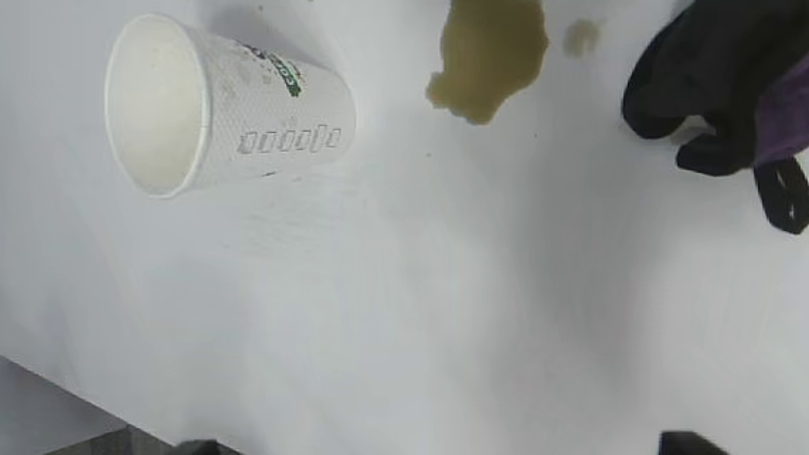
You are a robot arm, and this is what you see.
[request] What would a ruler say the cup is, lengthwise? Tell me briefly.
[reply] Around 11.8 centimetres long.
[request] Please determine how far apart the cup near <208, 109> and the stain near <495, 41> are. Answer in a sentence.
[reply] They're about 14.5 centimetres apart.
[request] need width of the cup
Tell me briefly.
[reply] About 7.5 centimetres across.
